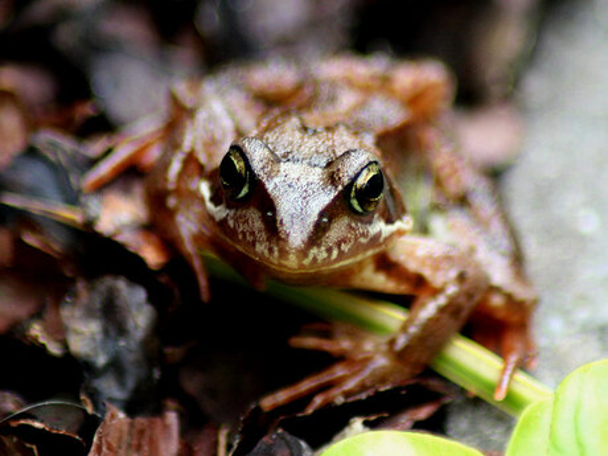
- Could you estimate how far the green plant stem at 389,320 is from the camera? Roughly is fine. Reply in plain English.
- Approximately 9 cm.
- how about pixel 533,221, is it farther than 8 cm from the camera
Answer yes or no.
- Yes.
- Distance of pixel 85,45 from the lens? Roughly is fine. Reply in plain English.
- About 11 cm from the camera.
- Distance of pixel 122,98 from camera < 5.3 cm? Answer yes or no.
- No.
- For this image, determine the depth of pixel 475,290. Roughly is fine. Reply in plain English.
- Estimated at 9 cm.
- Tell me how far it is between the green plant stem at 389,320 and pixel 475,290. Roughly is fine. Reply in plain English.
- Roughly 1 cm in a straight line.
